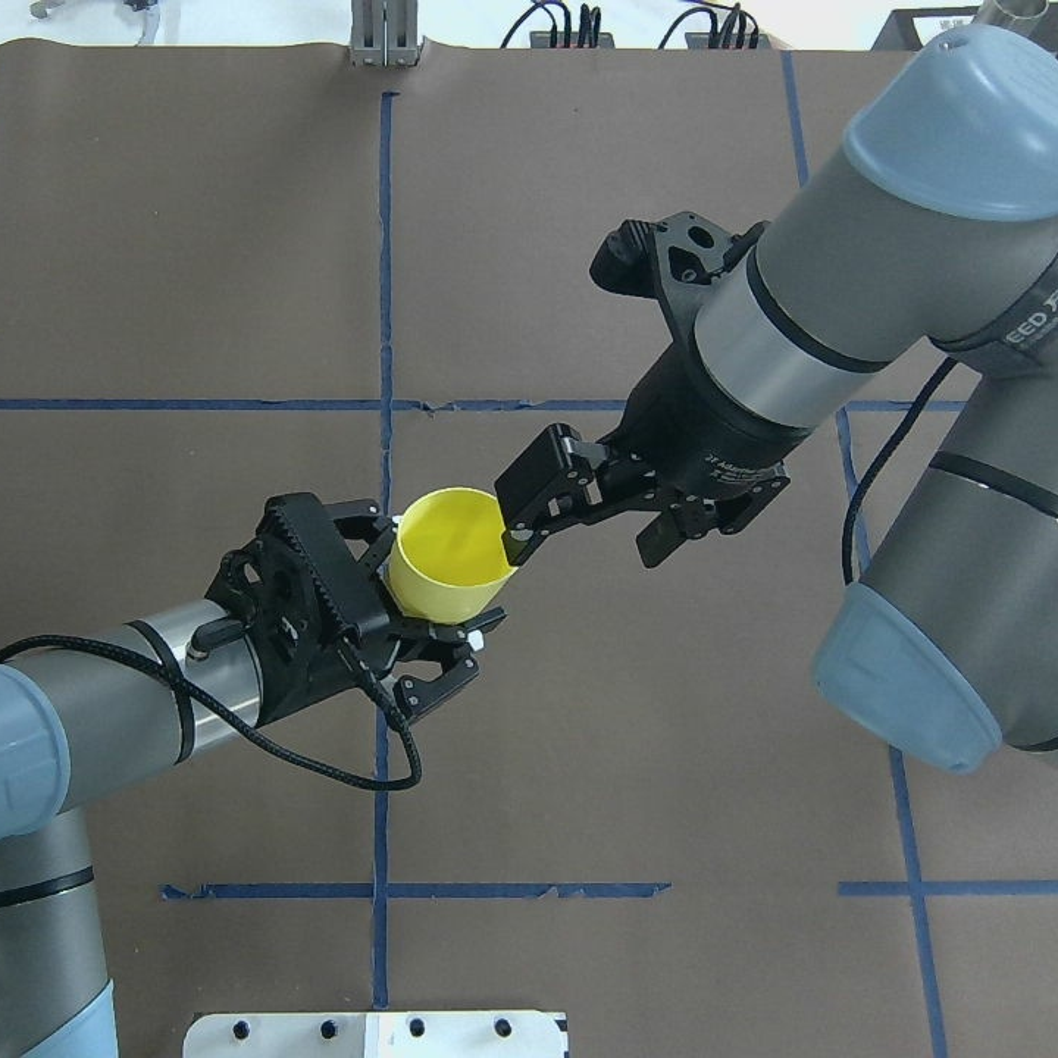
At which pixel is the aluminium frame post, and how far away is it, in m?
(382, 33), 0.991 m
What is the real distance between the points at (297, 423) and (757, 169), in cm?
51.1
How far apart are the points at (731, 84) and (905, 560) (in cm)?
78.2
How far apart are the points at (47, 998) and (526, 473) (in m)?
0.357
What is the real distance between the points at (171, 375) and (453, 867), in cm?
47.7
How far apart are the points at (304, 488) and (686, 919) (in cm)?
44.7
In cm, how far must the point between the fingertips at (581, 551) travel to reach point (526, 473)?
10.1
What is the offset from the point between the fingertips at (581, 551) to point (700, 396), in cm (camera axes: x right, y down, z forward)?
2.8, -7.2, -14.8
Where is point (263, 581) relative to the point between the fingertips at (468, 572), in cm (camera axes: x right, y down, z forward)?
-10.8, -0.2, -14.9
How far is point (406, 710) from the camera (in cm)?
56.2
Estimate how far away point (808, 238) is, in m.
0.390
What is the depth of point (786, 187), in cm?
98.2
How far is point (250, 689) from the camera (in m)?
0.513
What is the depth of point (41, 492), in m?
0.864
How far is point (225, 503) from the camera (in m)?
0.863
